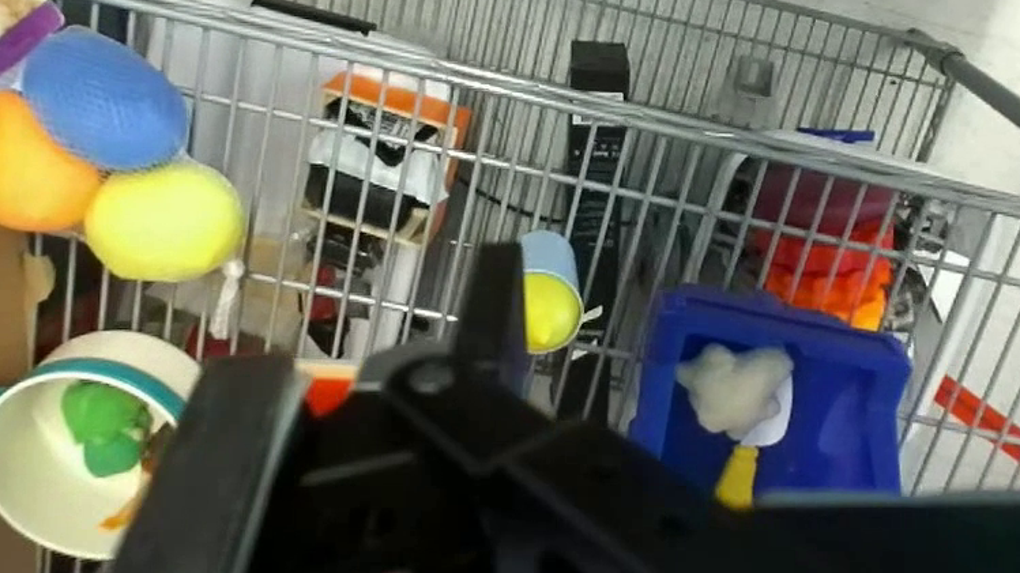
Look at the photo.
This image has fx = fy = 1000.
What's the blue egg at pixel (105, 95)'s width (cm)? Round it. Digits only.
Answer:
6
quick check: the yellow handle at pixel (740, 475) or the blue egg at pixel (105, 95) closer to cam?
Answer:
blue egg
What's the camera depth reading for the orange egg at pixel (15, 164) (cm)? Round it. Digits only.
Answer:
51
